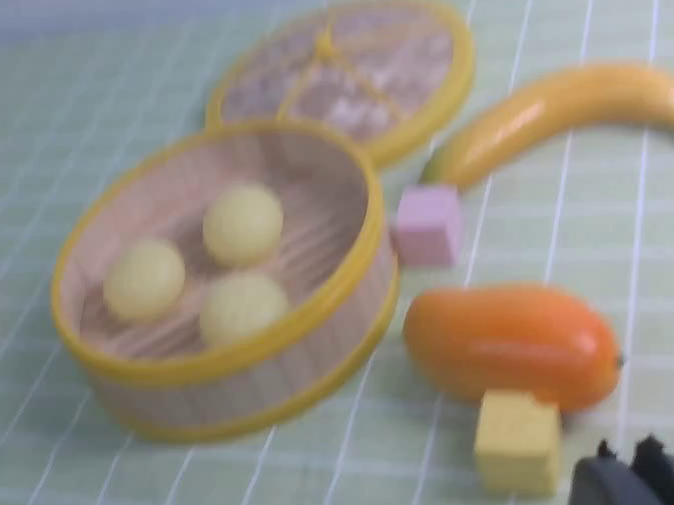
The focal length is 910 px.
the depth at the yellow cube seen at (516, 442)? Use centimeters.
About 42.2 centimeters
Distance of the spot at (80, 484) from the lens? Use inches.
About 20.4 inches
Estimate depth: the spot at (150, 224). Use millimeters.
About 607 millimeters
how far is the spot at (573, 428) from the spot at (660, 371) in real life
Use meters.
About 0.053 meters
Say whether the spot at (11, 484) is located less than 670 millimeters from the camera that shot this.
Yep
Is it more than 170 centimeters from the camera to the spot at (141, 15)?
Nope
